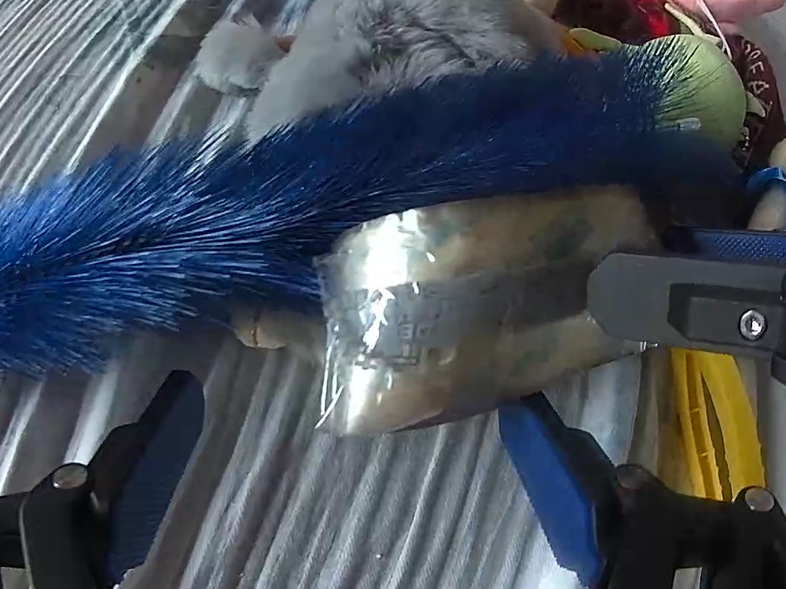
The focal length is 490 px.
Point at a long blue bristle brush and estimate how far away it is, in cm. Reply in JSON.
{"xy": [207, 217], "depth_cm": 11.2}
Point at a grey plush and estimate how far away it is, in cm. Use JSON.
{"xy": [395, 36], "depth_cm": 14.5}
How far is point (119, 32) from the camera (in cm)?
21.9
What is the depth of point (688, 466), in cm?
13.4
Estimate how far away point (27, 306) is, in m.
0.111
